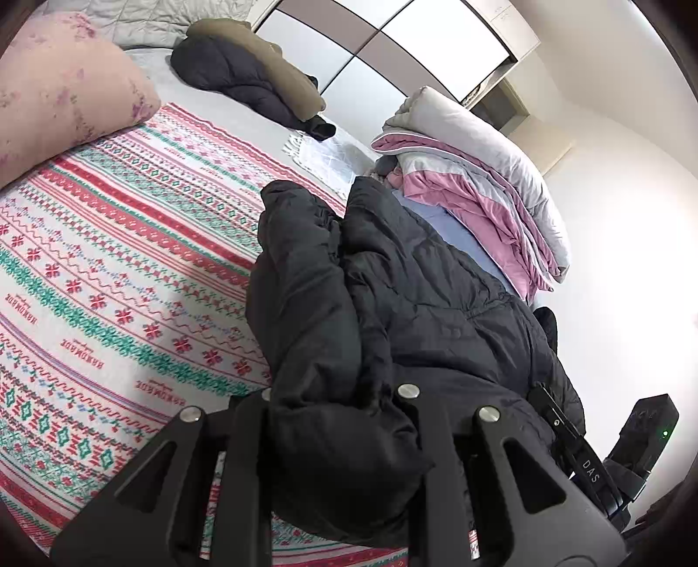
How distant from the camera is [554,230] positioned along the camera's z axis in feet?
2.164

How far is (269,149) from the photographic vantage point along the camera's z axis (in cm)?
50.0

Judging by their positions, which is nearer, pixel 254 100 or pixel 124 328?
pixel 124 328

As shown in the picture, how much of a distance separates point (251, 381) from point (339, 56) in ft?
6.926

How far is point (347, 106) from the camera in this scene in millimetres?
1692

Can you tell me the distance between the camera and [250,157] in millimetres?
429

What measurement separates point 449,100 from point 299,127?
0.431 m

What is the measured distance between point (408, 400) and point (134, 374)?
0.594 feet

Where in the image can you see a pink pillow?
[57, 96]

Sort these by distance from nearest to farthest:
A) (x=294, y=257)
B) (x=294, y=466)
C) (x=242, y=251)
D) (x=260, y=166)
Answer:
(x=294, y=466) < (x=294, y=257) < (x=242, y=251) < (x=260, y=166)

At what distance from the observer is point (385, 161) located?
77.7 cm

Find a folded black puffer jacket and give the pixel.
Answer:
(393, 297)

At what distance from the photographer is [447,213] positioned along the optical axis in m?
0.703

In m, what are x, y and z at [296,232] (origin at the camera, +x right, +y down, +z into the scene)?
(-0.022, -0.025, 0.145)

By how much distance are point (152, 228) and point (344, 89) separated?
6.324 feet

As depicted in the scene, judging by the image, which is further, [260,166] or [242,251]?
[260,166]

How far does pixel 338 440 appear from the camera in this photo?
6.2 centimetres

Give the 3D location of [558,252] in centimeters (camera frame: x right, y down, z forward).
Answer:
(76.6, -8.6, 69.8)

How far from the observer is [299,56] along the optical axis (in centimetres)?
147.0
